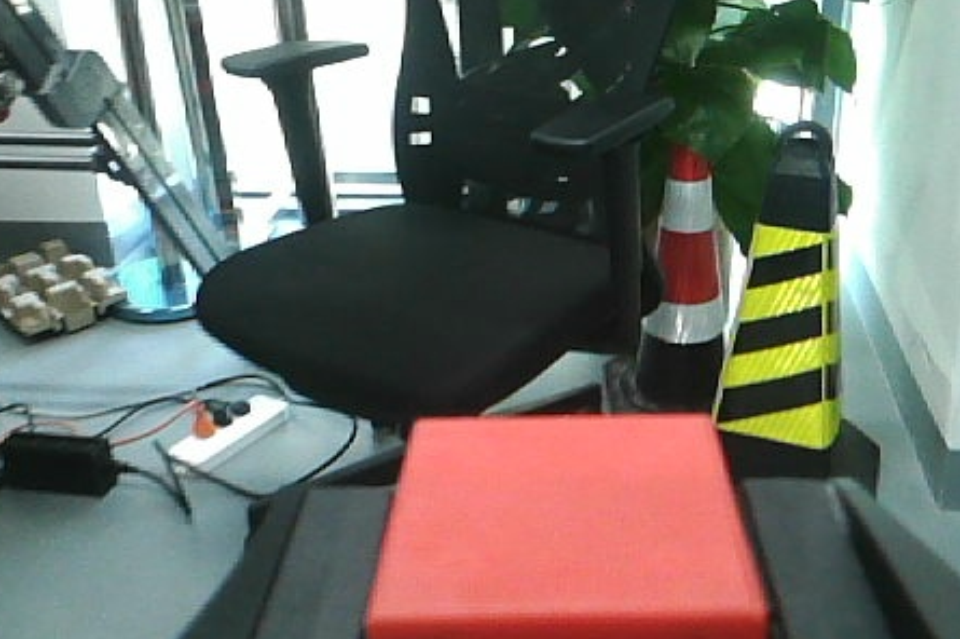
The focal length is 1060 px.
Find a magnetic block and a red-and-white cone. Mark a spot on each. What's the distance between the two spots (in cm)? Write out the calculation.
Magnetic block: at (570, 618), depth ≈ 7.8 cm
Red-and-white cone: at (680, 333), depth ≈ 181.8 cm
Gap in the image plane ≈ 23.7 cm
Depth gap = 181.8 - 7.8 = 174.0 cm
Straight-line distance = sqrt(gap in the image plane^2 + depth gap^2) = sqrt(23.7^2 + 174.0^2) = 175.6 cm
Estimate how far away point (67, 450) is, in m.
1.69
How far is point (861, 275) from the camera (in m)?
2.12
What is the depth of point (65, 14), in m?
2.19
